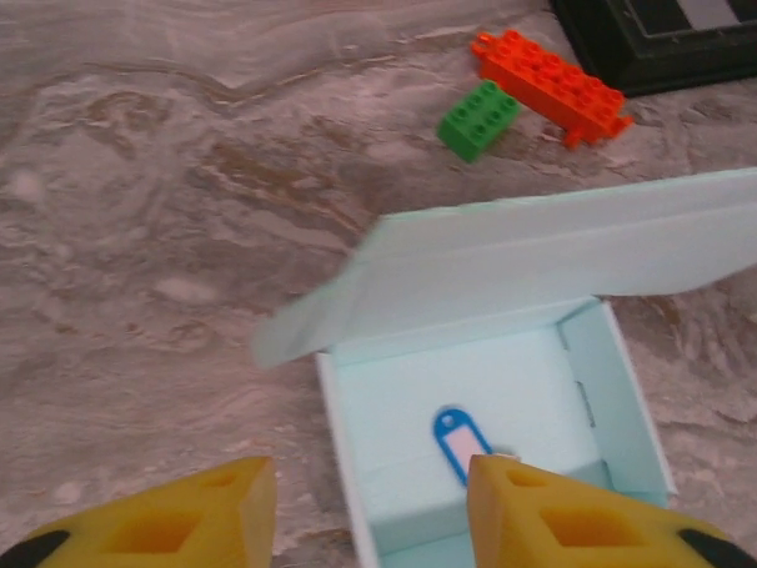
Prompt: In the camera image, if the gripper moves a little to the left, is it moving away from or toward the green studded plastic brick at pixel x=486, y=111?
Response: away from

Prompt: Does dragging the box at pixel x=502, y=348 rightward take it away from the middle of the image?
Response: yes

